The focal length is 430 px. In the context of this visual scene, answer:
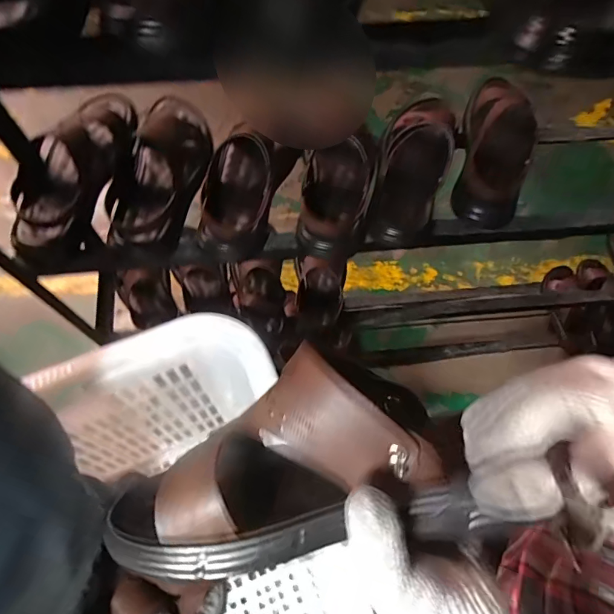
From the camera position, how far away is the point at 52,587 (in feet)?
1.883

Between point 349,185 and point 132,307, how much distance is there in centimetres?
53.8

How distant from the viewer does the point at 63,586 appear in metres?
0.591

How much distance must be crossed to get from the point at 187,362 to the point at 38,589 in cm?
33.8

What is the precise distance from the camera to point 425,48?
0.346 metres

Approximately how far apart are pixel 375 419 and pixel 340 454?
2.9 centimetres

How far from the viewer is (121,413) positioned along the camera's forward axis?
67.7 cm

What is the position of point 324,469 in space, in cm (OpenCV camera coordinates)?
(1.0, 9.0, 23.9)

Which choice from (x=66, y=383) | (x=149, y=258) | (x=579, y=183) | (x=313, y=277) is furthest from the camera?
(x=579, y=183)

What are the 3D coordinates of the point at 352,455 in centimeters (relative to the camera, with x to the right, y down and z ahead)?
(2.4, 8.1, 23.5)

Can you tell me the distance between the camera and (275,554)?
0.236 metres

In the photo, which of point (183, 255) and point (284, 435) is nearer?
point (284, 435)

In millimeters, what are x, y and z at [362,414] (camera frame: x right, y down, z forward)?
(29, 57, 229)

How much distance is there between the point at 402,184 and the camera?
2.247 ft

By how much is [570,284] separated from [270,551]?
53.63 inches

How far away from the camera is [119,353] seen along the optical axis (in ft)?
1.830

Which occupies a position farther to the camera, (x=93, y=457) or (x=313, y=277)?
(x=313, y=277)

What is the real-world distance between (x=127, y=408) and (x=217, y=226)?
12.57 inches

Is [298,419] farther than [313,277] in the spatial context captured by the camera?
No

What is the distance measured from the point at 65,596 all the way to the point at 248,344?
434 mm

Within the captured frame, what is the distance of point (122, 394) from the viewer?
0.623m

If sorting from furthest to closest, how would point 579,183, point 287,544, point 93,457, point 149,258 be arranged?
point 579,183 → point 93,457 → point 149,258 → point 287,544

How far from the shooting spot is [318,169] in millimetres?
683
